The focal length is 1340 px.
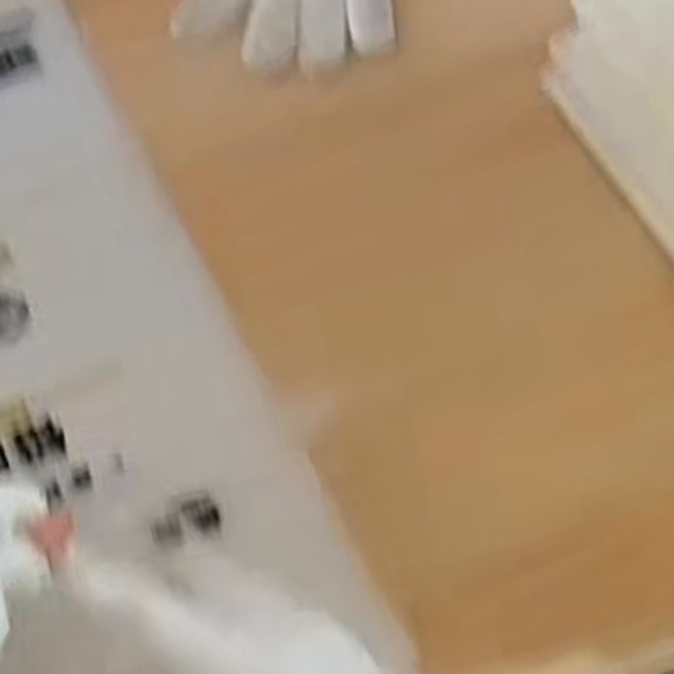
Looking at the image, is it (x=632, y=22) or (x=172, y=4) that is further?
(x=172, y=4)

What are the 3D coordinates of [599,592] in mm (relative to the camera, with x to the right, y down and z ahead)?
(130, 128, 683)

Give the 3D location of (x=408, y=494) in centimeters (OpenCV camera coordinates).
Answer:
(3.8, 8.4, 72.0)

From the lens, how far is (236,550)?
2.126ft

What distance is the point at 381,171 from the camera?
0.775 metres

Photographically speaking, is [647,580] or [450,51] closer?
[647,580]

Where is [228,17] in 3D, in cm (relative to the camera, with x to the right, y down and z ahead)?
(-6.5, -18.9, 80.5)

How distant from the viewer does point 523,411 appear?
0.725 metres

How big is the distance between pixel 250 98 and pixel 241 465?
0.239 m

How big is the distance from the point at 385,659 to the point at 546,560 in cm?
11.3

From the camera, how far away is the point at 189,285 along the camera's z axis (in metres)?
0.719

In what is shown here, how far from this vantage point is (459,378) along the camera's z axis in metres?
0.735

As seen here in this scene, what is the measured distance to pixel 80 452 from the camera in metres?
0.668

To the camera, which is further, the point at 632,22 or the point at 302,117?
the point at 302,117

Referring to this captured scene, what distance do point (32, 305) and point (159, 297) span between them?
0.228ft

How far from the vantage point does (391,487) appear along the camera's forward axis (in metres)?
0.721

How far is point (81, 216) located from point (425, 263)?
0.632ft

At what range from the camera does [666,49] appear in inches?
27.04

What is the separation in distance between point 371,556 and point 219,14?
334 mm

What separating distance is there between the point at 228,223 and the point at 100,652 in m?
0.291

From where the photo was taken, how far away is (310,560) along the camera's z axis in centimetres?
64.8
